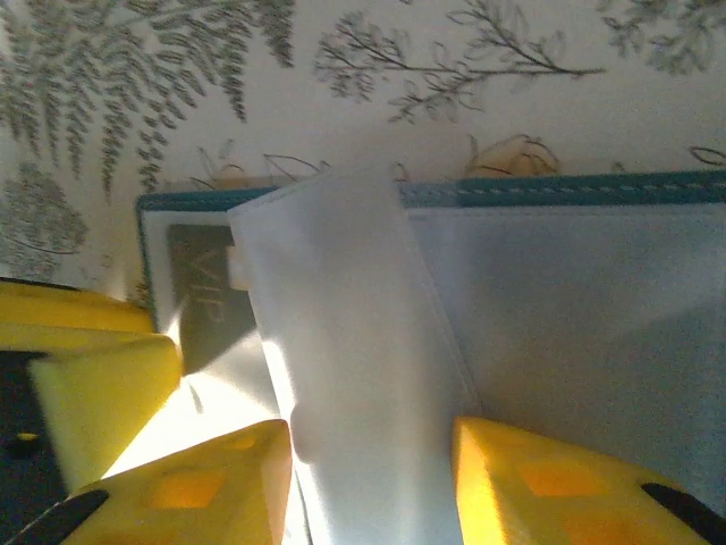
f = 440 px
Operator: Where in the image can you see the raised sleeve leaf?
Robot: 340,329
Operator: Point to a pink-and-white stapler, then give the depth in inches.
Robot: Pink-and-white stapler not visible.
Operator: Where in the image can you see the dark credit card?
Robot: 210,295
